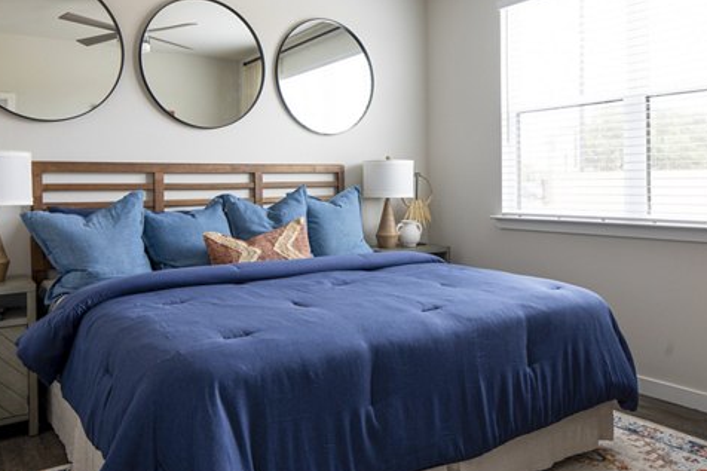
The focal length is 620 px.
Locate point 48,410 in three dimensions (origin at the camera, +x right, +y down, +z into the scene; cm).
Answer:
(-136, 78, 279)

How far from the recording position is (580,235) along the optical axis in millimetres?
3497

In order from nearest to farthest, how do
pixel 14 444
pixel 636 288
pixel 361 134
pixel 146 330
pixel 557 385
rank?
pixel 146 330
pixel 557 385
pixel 14 444
pixel 636 288
pixel 361 134

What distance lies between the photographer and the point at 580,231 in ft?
11.4

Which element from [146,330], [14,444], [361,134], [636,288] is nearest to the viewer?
[146,330]

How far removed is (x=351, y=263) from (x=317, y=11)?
1.95 metres

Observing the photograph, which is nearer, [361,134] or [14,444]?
[14,444]

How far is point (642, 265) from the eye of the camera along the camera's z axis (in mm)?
3206

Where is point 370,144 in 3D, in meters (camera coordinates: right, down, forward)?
(0.12, -0.63, 4.29)

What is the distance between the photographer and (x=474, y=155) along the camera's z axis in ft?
13.6

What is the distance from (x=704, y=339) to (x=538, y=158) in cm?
138

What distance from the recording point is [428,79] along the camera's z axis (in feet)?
14.8

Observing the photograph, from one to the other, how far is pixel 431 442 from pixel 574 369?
0.67 m

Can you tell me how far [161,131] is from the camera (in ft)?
11.3

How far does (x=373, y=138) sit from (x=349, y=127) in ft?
0.72

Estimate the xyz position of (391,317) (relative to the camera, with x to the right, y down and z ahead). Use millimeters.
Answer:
(118, 254, 1942)

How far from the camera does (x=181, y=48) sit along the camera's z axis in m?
3.48

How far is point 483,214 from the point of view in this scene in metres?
4.11

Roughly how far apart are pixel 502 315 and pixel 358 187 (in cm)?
207

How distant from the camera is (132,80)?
334 cm

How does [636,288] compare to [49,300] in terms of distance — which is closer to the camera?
[49,300]

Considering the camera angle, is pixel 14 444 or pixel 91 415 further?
pixel 14 444

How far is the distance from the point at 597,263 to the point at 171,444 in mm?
2662
